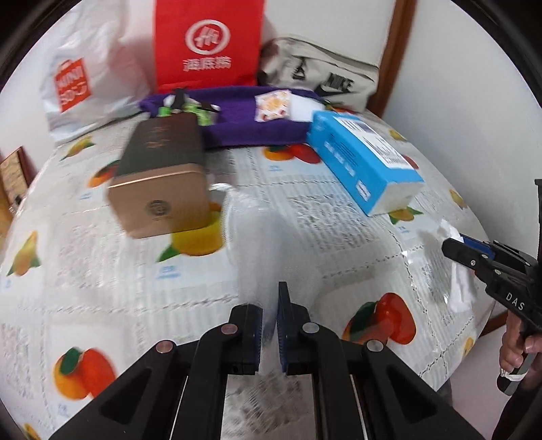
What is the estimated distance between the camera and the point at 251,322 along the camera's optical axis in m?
0.081

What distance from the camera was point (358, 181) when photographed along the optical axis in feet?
0.704

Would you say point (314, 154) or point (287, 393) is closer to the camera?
point (287, 393)

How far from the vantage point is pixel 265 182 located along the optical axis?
0.227 metres

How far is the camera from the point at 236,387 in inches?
4.19

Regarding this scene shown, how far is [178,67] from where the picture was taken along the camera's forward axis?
0.980 feet

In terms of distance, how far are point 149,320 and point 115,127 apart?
38.6 centimetres

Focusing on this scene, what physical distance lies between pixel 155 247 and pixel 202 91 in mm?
351

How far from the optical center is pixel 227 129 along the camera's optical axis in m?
0.233

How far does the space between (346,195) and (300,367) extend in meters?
0.212

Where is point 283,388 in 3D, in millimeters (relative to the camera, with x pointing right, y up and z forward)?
(11, -101, 110)

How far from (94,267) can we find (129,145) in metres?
0.115

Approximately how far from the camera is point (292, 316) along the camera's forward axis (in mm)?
85

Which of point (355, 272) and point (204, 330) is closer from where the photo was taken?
point (204, 330)

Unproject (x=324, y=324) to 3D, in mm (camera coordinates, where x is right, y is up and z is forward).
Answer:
(42, -67, 142)

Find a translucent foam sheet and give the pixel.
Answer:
(268, 244)

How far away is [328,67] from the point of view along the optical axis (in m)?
0.369

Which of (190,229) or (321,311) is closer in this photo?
(321,311)
